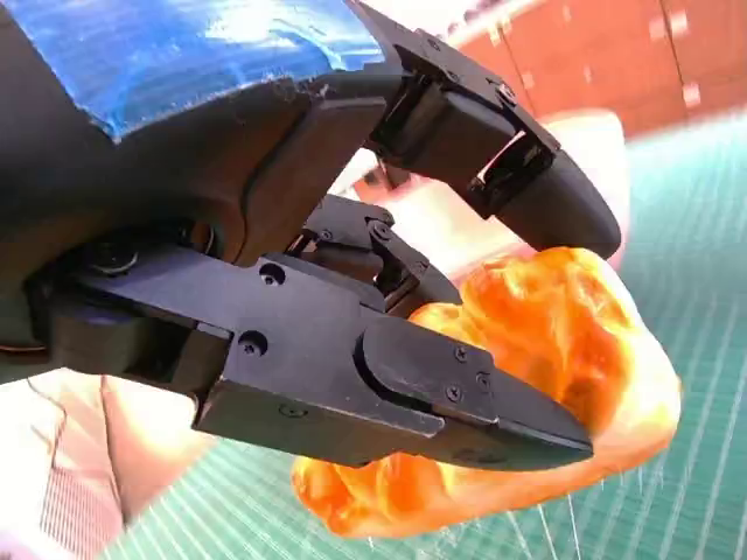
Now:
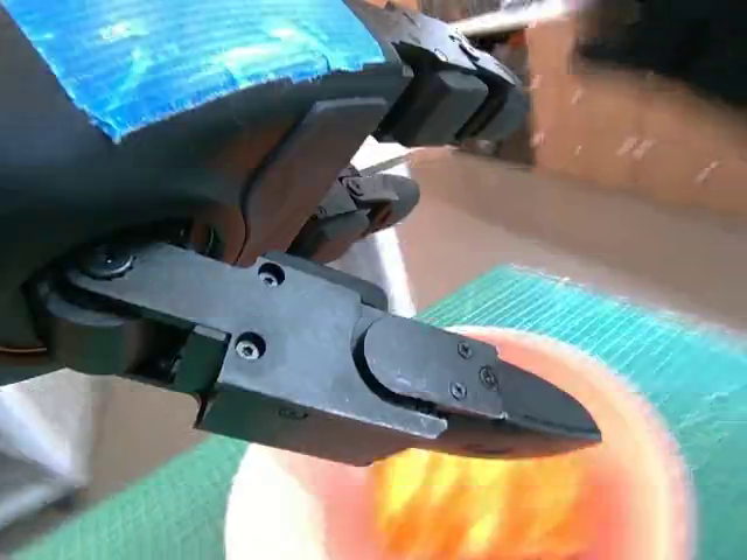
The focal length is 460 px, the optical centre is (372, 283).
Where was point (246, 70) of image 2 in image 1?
moved
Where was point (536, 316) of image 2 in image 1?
hidden
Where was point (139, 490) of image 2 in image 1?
hidden
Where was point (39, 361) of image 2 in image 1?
on the gripper
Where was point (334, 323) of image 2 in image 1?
moved
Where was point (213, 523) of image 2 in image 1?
hidden
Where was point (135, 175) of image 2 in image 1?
on the gripper
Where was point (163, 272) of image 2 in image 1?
on the gripper
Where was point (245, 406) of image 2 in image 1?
on the gripper
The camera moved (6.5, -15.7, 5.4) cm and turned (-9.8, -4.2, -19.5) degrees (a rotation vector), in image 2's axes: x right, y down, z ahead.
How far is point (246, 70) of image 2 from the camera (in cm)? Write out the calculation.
In image 1: it moved, so can't triangulate
Depth ≈ 5.6 cm
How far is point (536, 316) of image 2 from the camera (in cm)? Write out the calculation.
In image 1: hidden, so can't triangulate
Depth ≈ 43.9 cm
